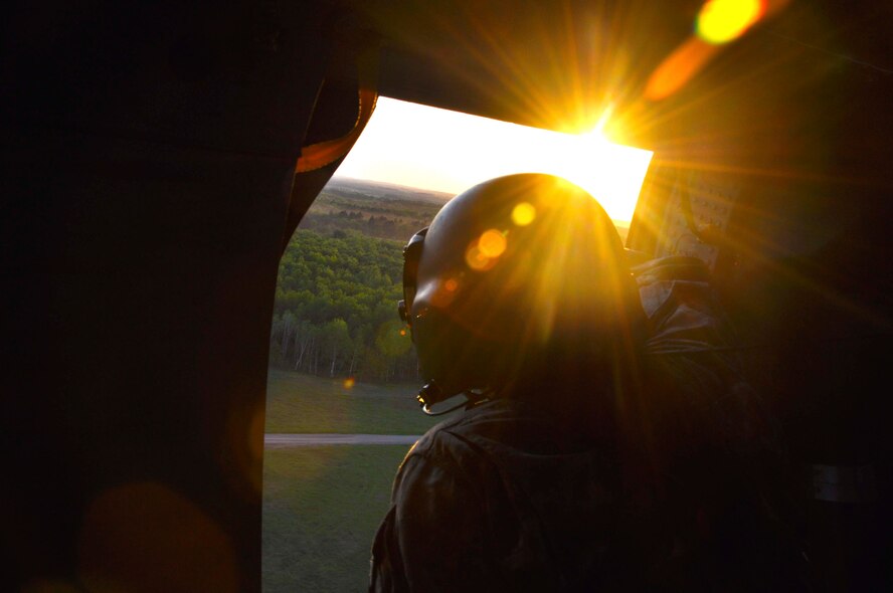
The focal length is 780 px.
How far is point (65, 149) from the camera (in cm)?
75.7
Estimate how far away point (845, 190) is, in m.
1.296
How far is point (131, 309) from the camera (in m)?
0.780
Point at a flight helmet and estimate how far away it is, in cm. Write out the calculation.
Location: (517, 288)
Opposite edges: (412, 337), (619, 240)
Size in the image = sqrt((619 - 412)^2 + (337 - 240)^2) = 229 px
True size: about 27.0 cm
Depth = focal length * true size / size in the image = 780 * 27.0 / 229 = 92.0 cm
